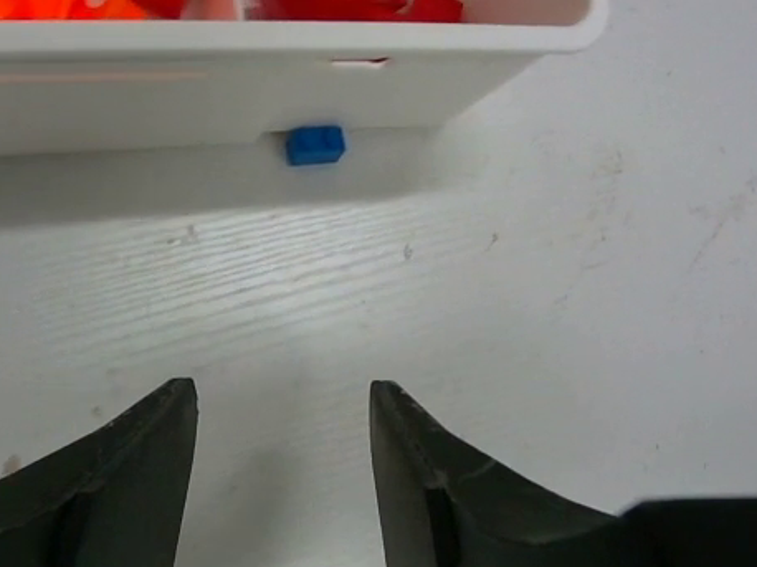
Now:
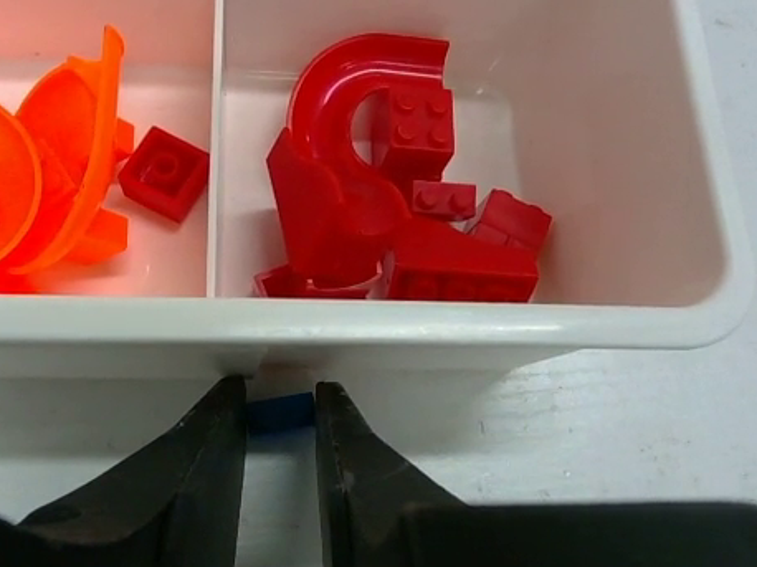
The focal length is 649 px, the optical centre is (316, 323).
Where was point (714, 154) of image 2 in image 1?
out of view
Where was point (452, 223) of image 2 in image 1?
[392, 11]
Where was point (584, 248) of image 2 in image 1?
[489, 20]
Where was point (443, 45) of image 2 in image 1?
out of view
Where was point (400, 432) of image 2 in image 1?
[368, 176]
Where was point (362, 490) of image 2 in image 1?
on the gripper
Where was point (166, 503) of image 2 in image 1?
on the gripper
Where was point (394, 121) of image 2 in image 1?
out of view
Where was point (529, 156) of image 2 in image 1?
out of view
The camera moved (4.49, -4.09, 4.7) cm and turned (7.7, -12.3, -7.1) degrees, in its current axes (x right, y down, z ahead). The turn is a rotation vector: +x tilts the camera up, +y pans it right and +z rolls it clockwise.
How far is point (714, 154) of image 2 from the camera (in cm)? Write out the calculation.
Match in image 1: out of view, so can't triangulate
Depth ≈ 11.2 cm
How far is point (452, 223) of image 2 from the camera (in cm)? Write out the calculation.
Match in image 1: (392, 11)
Lens distortion: small
Corrected for the turn = (392, 11) rotated by (-7.7, 12.3, 7.1) degrees = (564, 119)
Disparity in x = 564 - 452 = 112 px
Pixels from centre = 564 - 316 = 248 px
Depth = (focal length × move right - pixels from centre × move ahead) / disparity = (649 × 4.49 - 248 × 4.7) / 112 = (2914.01 - 1165.6) / 112 = 1748.41 / 112 = 15.6 cm
